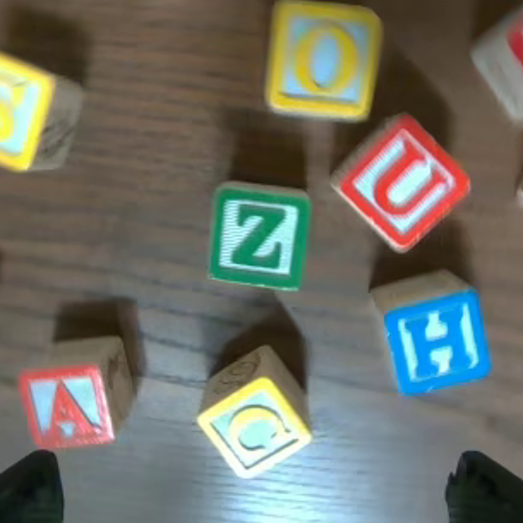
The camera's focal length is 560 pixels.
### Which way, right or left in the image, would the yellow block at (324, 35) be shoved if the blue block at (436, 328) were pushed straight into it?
left

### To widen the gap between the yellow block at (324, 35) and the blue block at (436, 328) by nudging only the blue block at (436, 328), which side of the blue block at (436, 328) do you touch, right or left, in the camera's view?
left

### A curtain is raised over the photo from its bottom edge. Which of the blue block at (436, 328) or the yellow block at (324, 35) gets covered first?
the blue block

